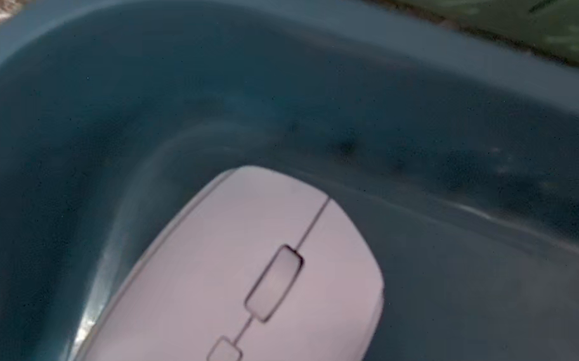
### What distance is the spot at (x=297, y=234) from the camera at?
Around 4.2 in.

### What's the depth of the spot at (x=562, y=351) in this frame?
Around 5.3 in.

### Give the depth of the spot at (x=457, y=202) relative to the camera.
Around 5.2 in.

